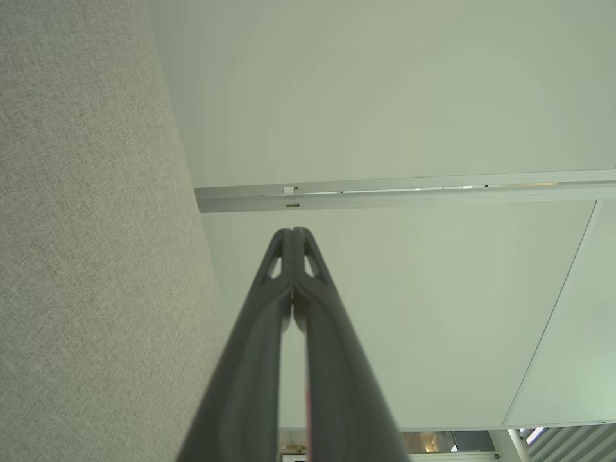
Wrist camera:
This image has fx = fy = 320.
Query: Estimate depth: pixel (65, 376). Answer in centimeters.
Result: Roughly 17.9 centimeters.
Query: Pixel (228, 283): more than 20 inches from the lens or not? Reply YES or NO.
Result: YES
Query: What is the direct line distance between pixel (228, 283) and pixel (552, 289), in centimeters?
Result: About 85.2 centimeters.
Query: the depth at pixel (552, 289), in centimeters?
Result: 86.3 centimeters or so.
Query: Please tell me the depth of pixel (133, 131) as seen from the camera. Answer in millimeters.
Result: It's 259 millimeters away.
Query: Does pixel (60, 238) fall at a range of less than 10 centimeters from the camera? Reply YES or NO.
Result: NO
